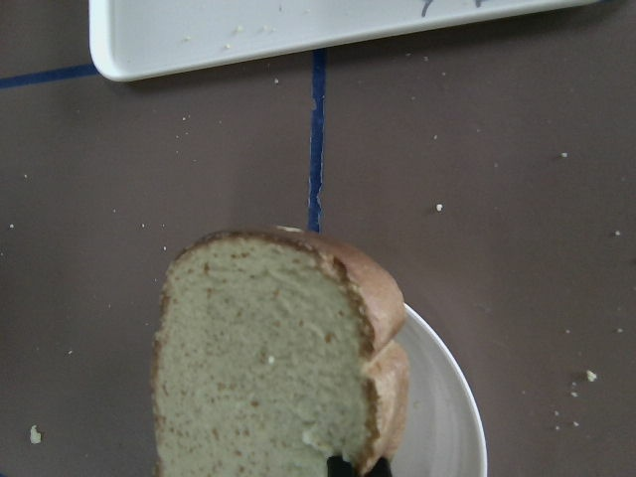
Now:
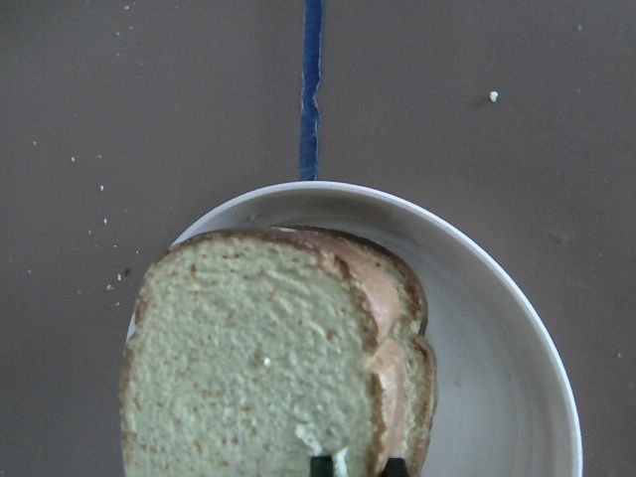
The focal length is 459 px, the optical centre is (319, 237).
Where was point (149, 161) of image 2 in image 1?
[199, 233]
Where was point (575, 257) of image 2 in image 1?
[494, 323]
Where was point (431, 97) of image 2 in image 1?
[398, 204]
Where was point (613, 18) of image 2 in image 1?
[519, 160]
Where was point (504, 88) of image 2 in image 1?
[446, 203]
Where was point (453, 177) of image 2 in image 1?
[413, 261]
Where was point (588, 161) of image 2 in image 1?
[502, 257]
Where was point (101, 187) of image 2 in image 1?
[164, 248]
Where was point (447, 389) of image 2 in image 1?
[408, 410]
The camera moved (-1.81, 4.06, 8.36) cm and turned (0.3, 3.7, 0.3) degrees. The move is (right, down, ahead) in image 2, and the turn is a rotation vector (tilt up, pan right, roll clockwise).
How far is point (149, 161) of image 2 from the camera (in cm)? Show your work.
In image 1: (199, 233)
Lens distortion: small
Corrected for the turn = (199, 233) rotated by (-0.3, -3.7, -0.3) degrees = (167, 236)
Shift in y = 236 - 161 = 75 px
Pixels from centre = 236 - 237 = -1 px
Depth = (focal length × move down - pixels from centre × move ahead) / shift = (459 × 4.06 - (-1) × 8.36) / 75 = (1863.54 - (-8.36)) / 75 = 1871.9 / 75 = 25.0 cm
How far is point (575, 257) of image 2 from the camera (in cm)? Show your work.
In image 1: (494, 323)
Lens distortion: small
Corrected for the turn = (494, 323) rotated by (-0.3, -3.7, -0.3) degrees = (461, 323)
Shift in x = 461 - 575 = -114 px
Pixels from centre = 461 - 319 = 142 px
Depth = (focal length × move right - pixels from centre × move ahead) / shift = (459 × (-1.81) - 142 × 8.36) / (-114) = (-830.79 - 1187.12) / (-114) = -2017.91 / (-114) = 17.7 cm
